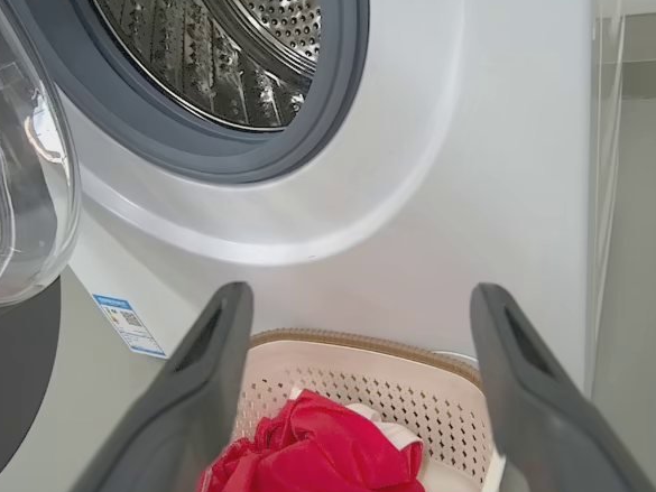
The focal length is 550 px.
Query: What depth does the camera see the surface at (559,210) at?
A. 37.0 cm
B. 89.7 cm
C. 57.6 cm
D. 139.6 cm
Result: A
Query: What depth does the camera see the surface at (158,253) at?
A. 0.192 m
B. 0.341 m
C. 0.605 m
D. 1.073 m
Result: C
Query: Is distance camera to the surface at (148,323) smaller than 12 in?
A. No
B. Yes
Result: A
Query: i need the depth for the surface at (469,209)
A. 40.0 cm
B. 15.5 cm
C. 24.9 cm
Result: A
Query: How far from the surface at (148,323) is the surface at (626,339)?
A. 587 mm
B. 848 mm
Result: A
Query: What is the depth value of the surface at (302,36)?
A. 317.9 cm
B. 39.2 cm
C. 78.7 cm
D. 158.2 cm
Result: C
